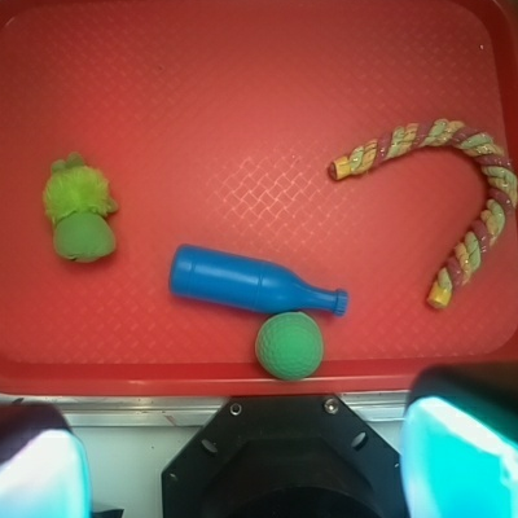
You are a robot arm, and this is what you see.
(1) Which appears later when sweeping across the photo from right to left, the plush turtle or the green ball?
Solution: the plush turtle
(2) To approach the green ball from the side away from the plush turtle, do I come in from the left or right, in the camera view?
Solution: right
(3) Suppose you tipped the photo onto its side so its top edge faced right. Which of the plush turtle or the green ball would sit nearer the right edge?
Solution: the plush turtle
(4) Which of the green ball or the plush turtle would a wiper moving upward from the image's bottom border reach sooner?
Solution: the green ball
